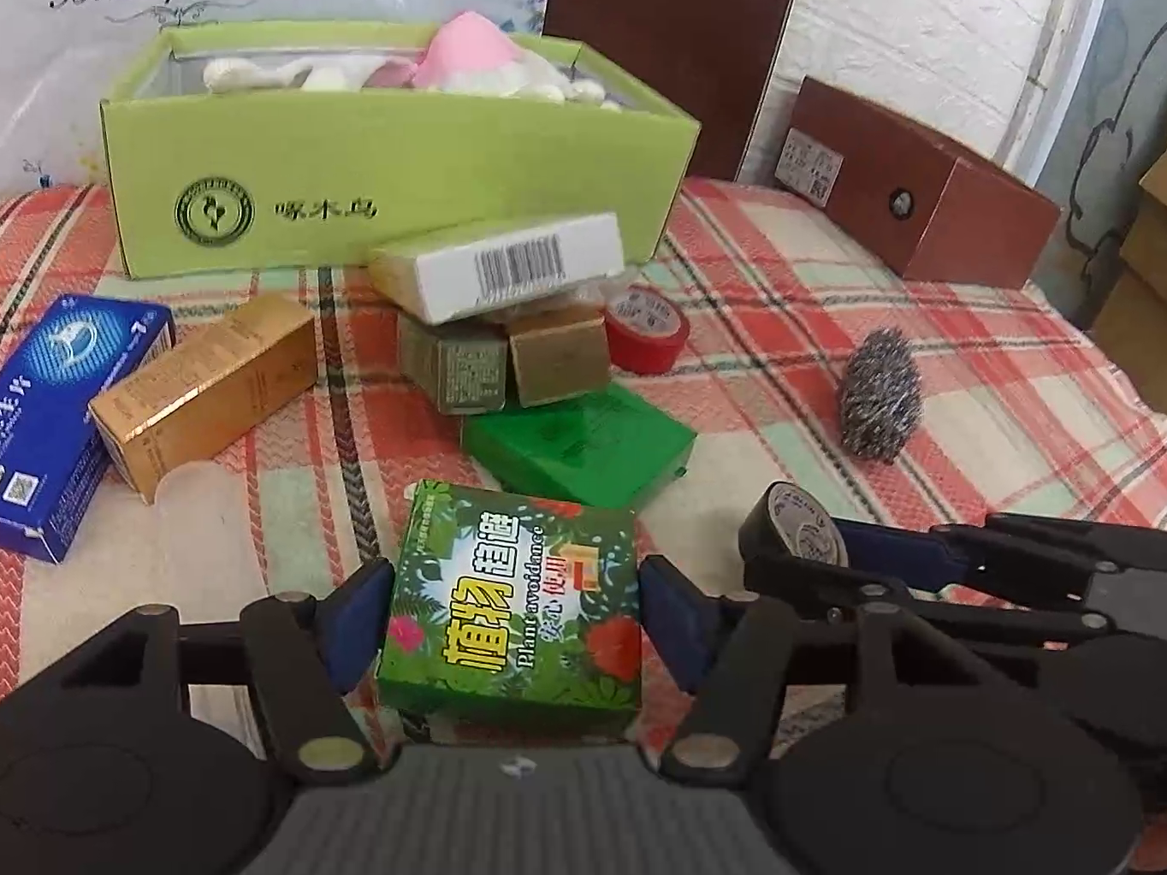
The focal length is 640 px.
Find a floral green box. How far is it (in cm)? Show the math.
Pixel: (514, 624)
Opposite edges: (393, 592), (639, 631)
Apparent size = √((639 - 393)² + (631 - 592)²) = 249 px
Physical size ≈ 5.5 cm
Depth = focal length · physical size / apparent size = 640 · 5.5 / 249 = 14.1 cm
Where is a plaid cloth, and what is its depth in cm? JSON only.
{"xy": [1032, 423], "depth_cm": 33.9}
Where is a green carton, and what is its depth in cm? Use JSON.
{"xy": [252, 180], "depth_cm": 24.2}
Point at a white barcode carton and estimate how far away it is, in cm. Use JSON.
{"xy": [471, 269], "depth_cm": 18.0}
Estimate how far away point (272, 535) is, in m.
0.180
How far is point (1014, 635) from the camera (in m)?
0.107
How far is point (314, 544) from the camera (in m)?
0.181
